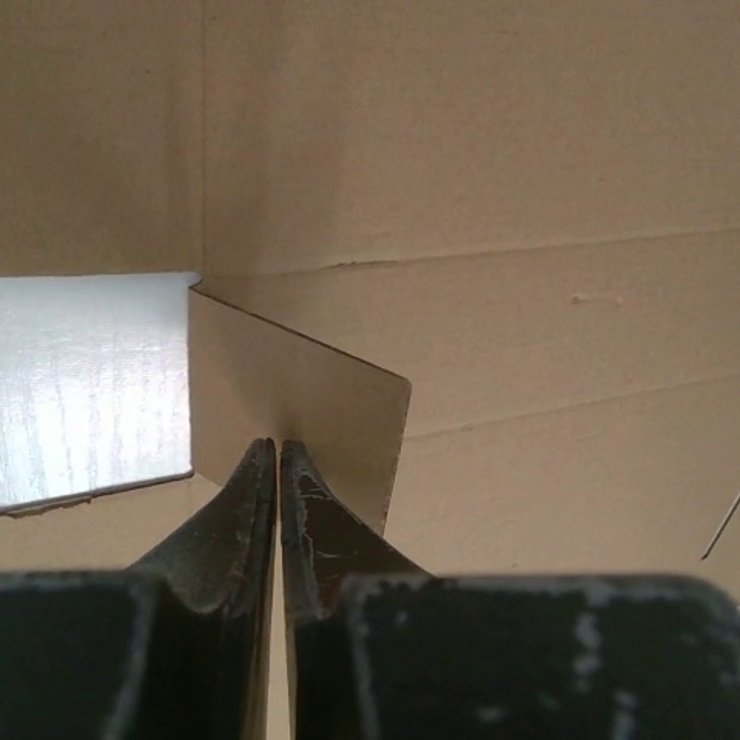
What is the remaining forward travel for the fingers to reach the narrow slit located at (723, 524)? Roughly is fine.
Still 0.06 m.
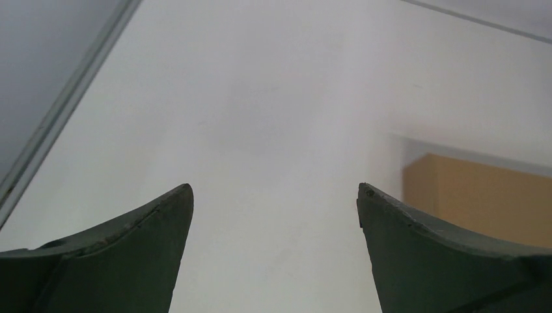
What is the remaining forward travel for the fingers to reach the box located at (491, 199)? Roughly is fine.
Still 0.08 m.
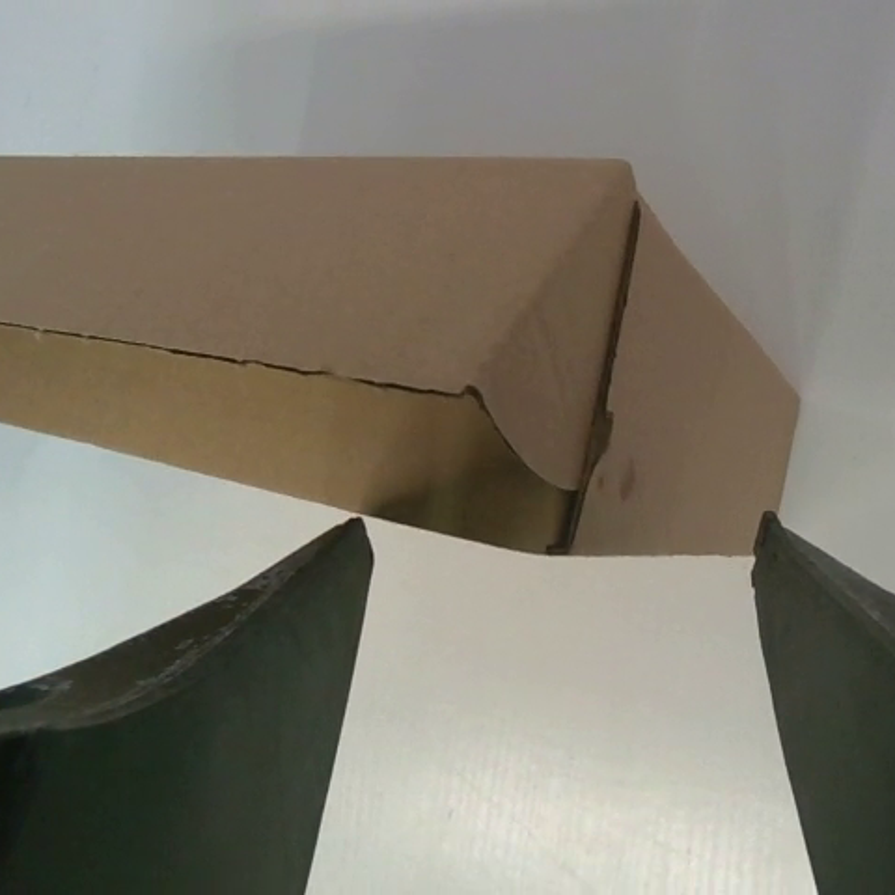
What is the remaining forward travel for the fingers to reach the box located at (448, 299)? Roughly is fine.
Still 0.02 m.
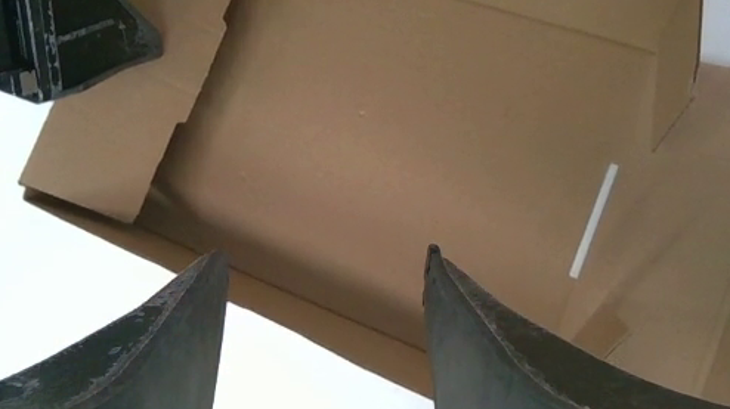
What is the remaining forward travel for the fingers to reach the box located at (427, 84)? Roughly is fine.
Still 0.17 m.
